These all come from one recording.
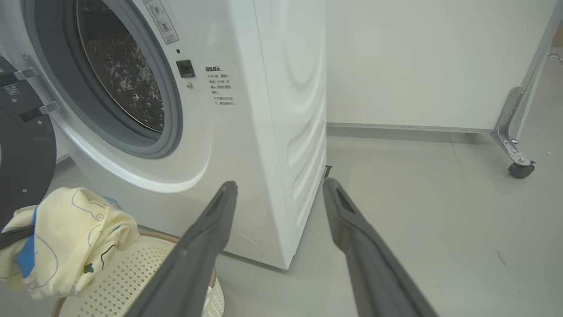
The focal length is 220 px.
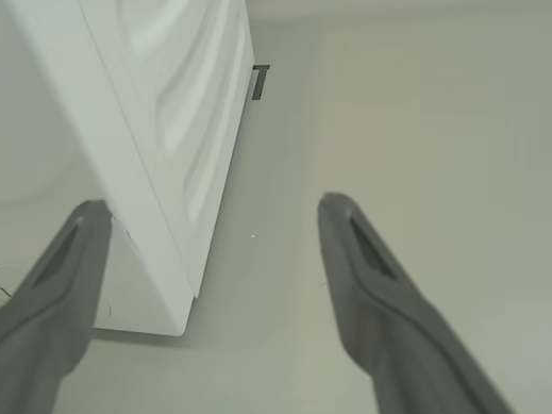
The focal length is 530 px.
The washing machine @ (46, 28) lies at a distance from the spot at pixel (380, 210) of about 42 cm.
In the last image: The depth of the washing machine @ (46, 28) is 25 cm.
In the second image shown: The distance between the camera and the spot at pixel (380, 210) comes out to 58 cm.
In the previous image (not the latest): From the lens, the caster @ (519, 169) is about 65 cm away.
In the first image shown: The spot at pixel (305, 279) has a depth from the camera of 50 cm.
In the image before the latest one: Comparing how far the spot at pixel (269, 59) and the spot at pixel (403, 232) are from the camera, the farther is the spot at pixel (403, 232).
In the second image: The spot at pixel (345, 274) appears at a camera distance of 10 cm.
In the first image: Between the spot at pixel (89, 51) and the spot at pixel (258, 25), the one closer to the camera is the spot at pixel (258, 25).
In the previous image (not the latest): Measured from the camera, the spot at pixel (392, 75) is 78 cm away.
